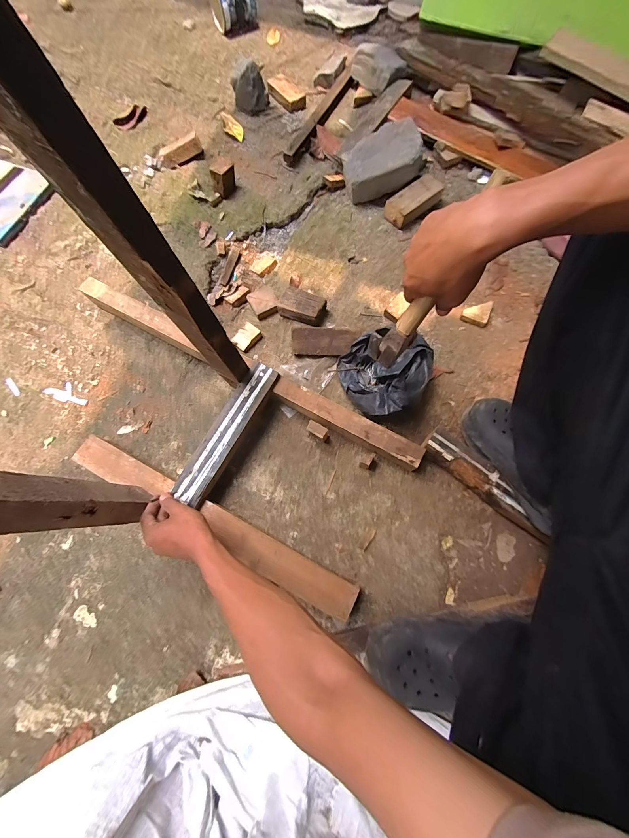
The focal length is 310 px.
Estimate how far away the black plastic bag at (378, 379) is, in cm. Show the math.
Edge pixels: (336, 369), (433, 369)
Real size ≈ 19.5 cm
Size in pixels = 433 − 336 = 97 px
Depth = focal length × real size ÷ size in pixels = 310 × 19.5 ÷ 97 = 62.3 cm
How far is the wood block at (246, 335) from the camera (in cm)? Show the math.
Edge pixels: (236, 348), (257, 327)
Real size ≈ 6.5 cm
Size in pixels = √((257 − 236)² + (348 − 327)²) = 30 px
Depth = focal length × real size ÷ size in pixels = 310 × 6.5 ÷ 30 = 67.2 cm
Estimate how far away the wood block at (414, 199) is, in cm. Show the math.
Edge pixels: (387, 221), (442, 182)
Real size ≈ 17.1 cm
Size in pixels = √((442 − 387)² + (221 − 182)²) = 67 px
Depth = focal length × real size ÷ size in pixels = 310 × 17.1 ÷ 67 = 79.1 cm
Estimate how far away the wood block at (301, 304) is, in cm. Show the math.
Edge pixels: (278, 298), (325, 313)
Real size ≈ 11.1 cm
Size in pixels = √((325 − 278)² + (313 − 298)²) = 49 px
Depth = focal length × real size ÷ size in pixels = 310 × 11.1 ÷ 49 = 70.2 cm
